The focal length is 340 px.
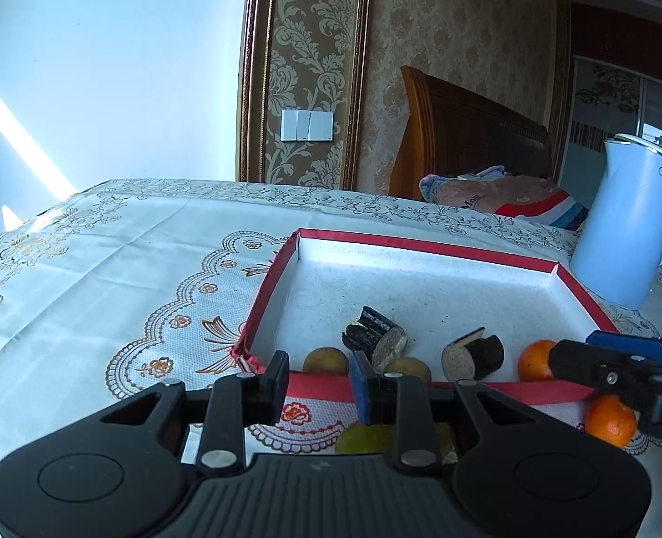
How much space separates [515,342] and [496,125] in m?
1.634

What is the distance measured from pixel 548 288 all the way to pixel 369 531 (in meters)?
0.405

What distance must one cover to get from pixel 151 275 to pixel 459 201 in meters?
0.979

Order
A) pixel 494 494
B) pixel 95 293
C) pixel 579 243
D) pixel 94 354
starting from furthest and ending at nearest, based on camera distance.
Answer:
pixel 579 243
pixel 95 293
pixel 94 354
pixel 494 494

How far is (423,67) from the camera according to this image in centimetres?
115.7

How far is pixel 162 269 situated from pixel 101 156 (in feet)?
1.935

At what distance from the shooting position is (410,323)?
27.9 cm

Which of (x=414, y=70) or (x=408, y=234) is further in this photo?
(x=414, y=70)

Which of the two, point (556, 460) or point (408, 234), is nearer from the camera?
point (556, 460)

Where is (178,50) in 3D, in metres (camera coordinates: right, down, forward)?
(-0.367, -0.537, 0.644)

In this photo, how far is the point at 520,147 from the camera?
5.745 ft

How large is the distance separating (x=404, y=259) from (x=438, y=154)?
1.004 meters

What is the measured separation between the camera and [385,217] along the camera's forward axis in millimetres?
506

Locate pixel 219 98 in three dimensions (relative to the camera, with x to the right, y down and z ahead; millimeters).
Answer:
(-276, -431, 750)

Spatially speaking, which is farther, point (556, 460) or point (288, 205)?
point (288, 205)

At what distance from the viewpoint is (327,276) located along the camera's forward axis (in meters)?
0.331

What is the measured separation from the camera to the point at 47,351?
190 millimetres

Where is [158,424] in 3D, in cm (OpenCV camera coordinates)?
(-4.0, 3.7, 6.7)

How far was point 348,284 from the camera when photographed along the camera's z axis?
0.324 m

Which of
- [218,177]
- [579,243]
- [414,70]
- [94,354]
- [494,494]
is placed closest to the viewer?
[494,494]

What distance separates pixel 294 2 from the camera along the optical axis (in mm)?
705

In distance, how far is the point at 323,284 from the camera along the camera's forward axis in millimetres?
320

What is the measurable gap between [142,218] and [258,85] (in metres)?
0.522
